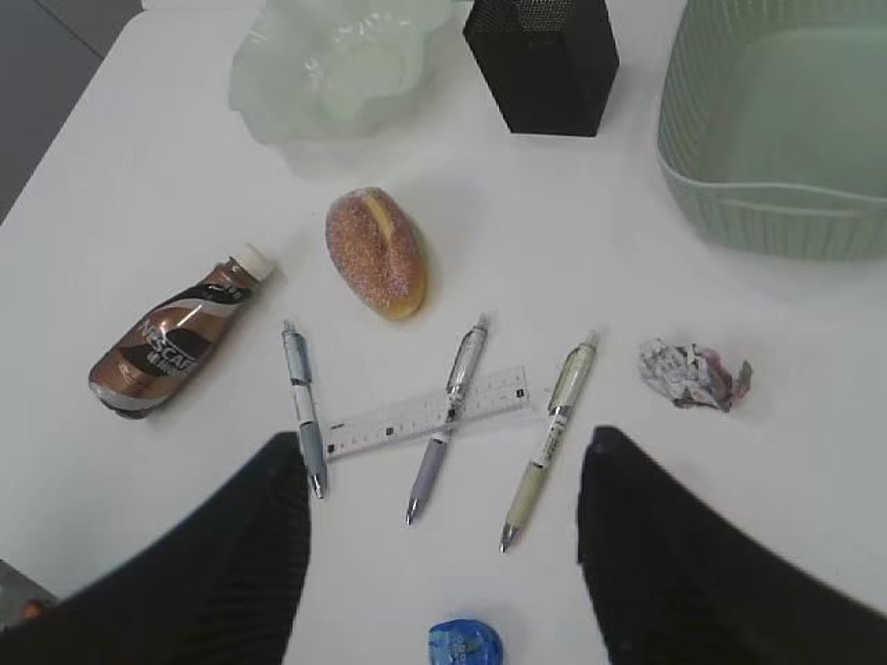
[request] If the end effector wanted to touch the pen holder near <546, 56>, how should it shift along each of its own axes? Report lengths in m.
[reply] Right 0.078 m, up 0.037 m, forward 0.376 m
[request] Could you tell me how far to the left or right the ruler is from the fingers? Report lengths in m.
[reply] Right 0.042 m
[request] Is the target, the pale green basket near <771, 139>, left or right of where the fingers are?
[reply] Right
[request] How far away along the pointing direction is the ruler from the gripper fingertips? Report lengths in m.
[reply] Approx. 0.277 m
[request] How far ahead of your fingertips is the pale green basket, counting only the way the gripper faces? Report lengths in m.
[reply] Approx. 0.355 m
